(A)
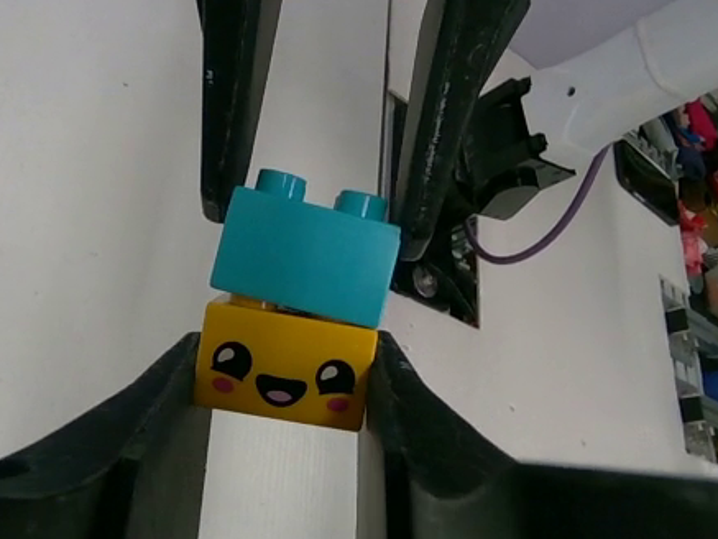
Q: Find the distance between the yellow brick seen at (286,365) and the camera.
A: 4.4 inches.
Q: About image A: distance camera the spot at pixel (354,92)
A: 23.0 inches.
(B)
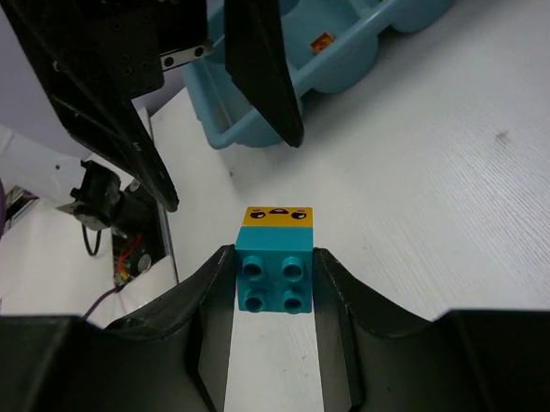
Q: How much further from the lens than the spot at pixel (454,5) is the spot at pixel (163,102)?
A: 12.9 inches.
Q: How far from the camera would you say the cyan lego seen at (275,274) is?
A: 5.7 inches.
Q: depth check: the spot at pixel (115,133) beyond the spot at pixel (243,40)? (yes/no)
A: No.
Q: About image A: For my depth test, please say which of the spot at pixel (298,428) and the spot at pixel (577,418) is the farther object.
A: The spot at pixel (577,418).
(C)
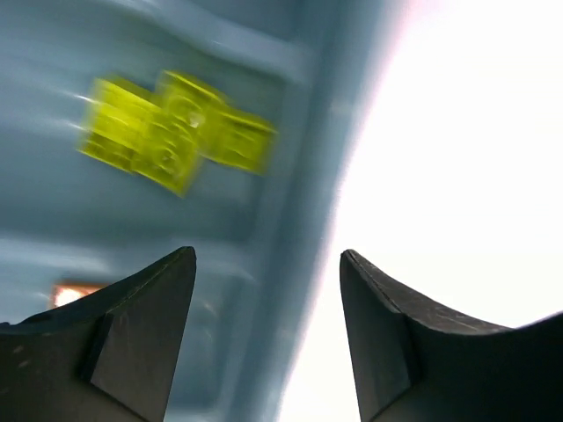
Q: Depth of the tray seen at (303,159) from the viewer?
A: 10.2 inches.
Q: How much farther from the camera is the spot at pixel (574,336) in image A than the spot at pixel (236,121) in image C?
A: 19.0 inches.
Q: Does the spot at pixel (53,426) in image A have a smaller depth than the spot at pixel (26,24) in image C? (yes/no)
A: No.
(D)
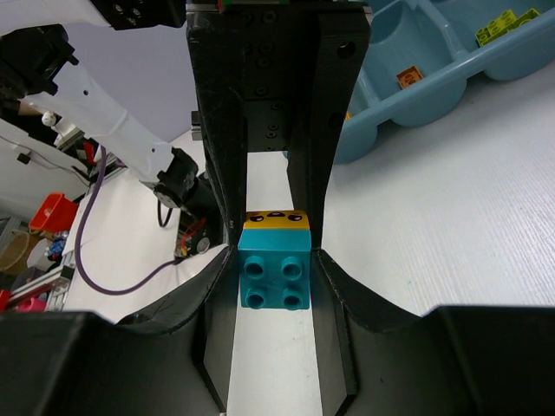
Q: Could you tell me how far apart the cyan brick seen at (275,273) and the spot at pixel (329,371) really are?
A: 2.3 inches.
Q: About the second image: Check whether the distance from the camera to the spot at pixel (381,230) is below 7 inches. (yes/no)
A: No.
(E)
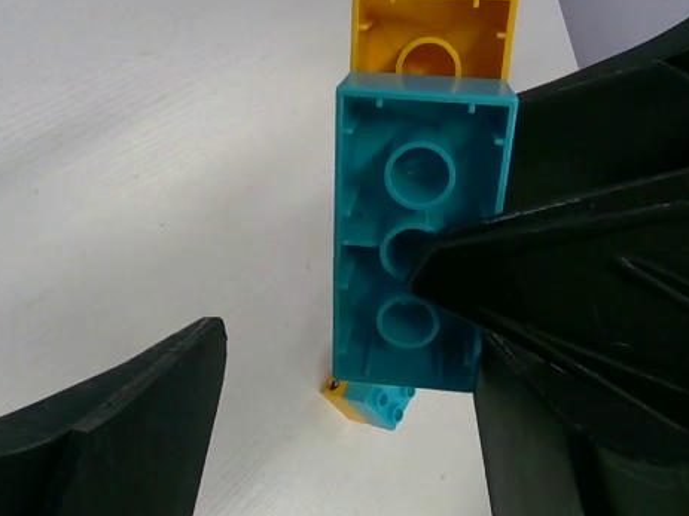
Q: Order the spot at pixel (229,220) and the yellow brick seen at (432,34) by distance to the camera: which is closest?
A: The yellow brick seen at (432,34).
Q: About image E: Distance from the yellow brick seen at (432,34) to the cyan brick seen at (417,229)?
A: 1.5 inches.
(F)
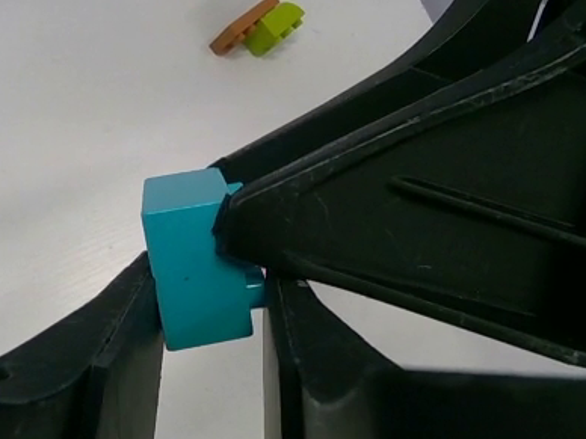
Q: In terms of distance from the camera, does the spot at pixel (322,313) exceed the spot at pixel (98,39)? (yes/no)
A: No.
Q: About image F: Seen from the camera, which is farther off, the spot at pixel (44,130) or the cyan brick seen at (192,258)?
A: The spot at pixel (44,130).
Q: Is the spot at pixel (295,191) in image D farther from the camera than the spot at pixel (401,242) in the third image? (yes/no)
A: No.
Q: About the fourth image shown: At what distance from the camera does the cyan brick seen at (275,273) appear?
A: 5.7 inches.
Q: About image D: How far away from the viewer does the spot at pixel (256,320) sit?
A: 18.6 inches.
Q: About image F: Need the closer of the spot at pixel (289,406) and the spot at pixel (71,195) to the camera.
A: The spot at pixel (289,406).
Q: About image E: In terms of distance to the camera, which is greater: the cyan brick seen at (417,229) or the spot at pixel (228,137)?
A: The spot at pixel (228,137).
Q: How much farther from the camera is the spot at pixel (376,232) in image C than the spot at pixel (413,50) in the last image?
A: 5.1 inches.
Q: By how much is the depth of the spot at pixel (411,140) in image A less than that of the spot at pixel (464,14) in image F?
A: 1.8 inches.
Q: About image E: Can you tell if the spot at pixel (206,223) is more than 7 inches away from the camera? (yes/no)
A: Yes.
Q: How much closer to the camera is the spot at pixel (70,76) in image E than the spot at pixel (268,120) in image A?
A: 9.6 inches.
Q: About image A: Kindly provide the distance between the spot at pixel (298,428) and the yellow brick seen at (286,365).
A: 13.1 inches.
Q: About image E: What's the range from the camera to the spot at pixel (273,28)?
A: 13.0 inches.
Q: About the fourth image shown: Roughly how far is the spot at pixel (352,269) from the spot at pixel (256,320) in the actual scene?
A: 6.0 inches.
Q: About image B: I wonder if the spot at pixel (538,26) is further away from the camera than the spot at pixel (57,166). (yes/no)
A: No.
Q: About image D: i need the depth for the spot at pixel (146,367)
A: 2.0 inches.
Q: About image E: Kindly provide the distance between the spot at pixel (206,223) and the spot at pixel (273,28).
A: 4.7 inches.
